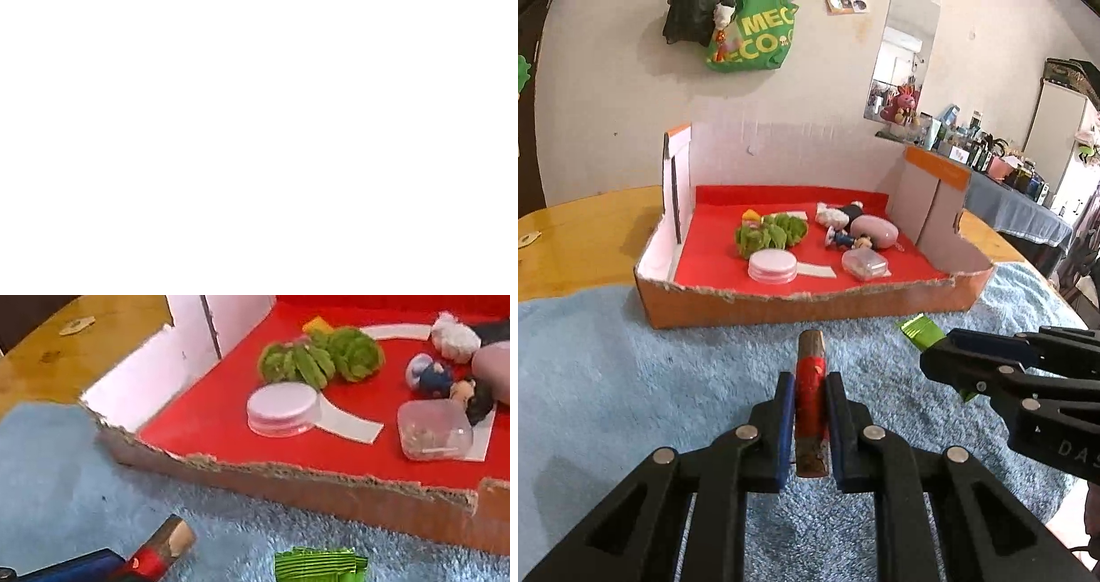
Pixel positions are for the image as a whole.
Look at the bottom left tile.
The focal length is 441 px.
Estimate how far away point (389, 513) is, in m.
0.16
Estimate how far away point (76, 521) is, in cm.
21.5
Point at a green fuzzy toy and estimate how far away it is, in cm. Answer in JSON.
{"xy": [319, 357], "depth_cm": 23.7}
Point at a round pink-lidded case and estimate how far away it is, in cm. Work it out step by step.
Position in the image: (283, 410)
Edges: (245, 409), (320, 409)
Size in pixels = 320 - 245 = 75 px
True size ≈ 3.8 cm
Depth = focal length * true size / size in pixels = 441 * 3.8 / 75 = 22.3 cm
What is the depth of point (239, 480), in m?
0.19
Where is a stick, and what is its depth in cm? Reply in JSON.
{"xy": [170, 546], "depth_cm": 15.6}
